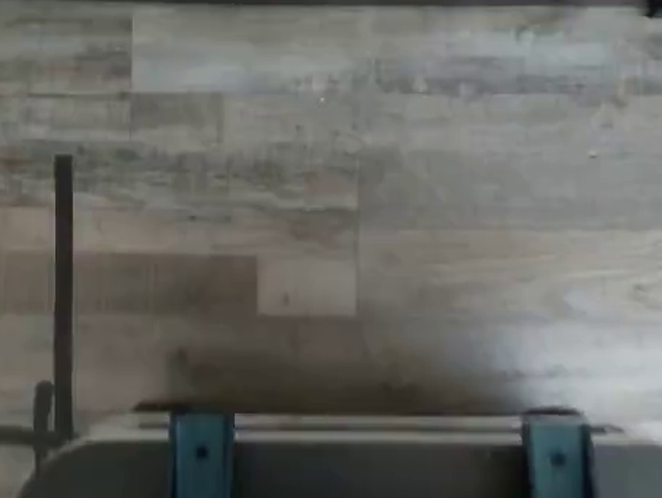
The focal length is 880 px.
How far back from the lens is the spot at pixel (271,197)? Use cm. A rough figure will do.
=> The depth is 94 cm.
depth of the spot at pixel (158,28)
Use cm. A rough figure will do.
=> The depth is 94 cm.
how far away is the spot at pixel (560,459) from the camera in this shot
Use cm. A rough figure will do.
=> Close to 58 cm.
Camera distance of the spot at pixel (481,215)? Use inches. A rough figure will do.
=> The camera is 37 in from the spot at pixel (481,215).
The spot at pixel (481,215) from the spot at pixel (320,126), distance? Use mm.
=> About 196 mm apart.
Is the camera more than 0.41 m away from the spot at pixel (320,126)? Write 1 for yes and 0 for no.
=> 1
